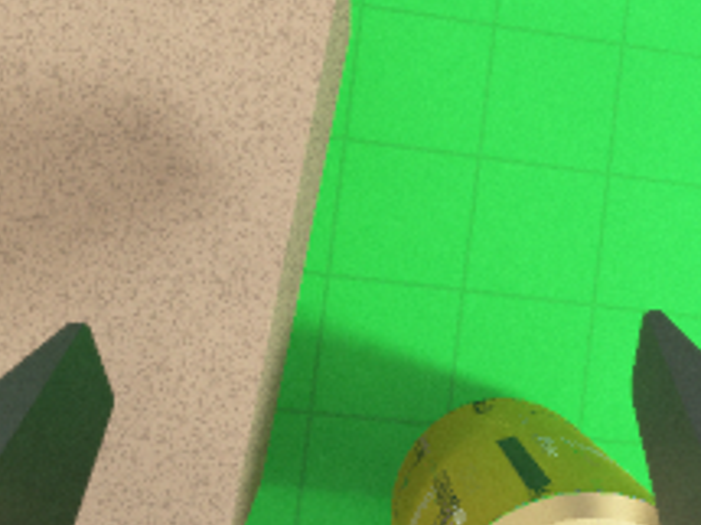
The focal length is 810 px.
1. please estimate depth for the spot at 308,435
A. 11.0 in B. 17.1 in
A
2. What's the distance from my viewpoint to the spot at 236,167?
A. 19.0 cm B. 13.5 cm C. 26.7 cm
A
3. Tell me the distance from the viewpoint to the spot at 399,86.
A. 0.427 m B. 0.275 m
B
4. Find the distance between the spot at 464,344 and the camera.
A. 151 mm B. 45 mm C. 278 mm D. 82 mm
C
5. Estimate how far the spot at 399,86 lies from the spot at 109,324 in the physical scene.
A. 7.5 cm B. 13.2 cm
B
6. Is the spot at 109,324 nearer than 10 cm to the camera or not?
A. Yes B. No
B
